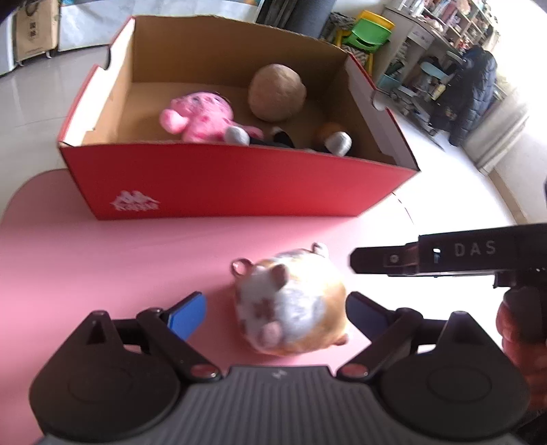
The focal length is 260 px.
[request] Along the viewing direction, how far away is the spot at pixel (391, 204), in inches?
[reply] 15.0 inches
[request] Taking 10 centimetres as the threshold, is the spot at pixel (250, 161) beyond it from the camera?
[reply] Yes
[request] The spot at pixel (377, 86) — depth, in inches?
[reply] 64.4 inches
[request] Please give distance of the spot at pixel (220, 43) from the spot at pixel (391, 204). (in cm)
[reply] 35.2 centimetres
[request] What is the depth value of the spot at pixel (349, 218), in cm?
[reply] 32.6 centimetres
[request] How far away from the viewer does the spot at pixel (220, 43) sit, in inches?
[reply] 10.4 inches
